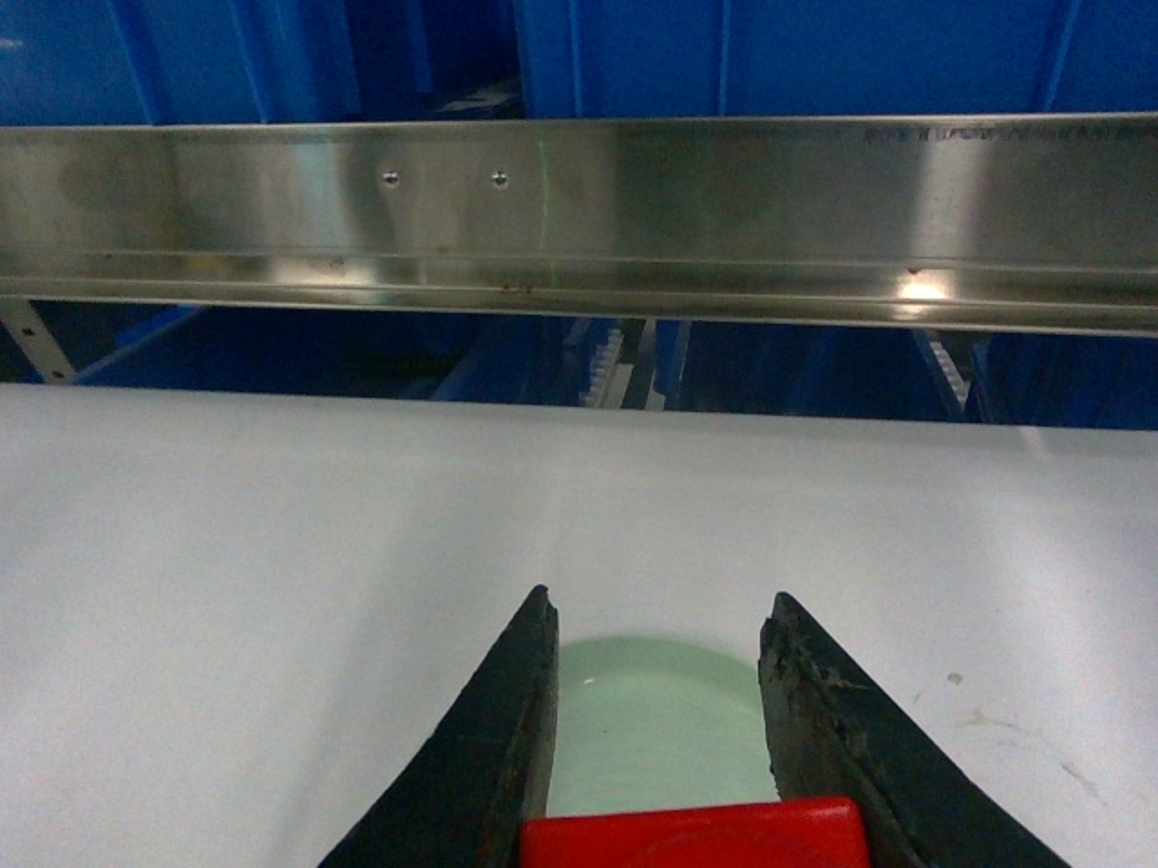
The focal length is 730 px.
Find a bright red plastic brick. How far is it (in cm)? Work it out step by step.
Pixel: (697, 834)
Opposite edges: (523, 832), (863, 832)
Size in pixels = 863 - 523 = 340 px
Physical size ≈ 3.3 cm
Distance from the camera = focal length · physical size / size in pixels = 730 · 3.3 / 340 = 7.1 cm
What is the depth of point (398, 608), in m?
0.36
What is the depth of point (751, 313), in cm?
38.7
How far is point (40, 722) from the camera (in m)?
0.33
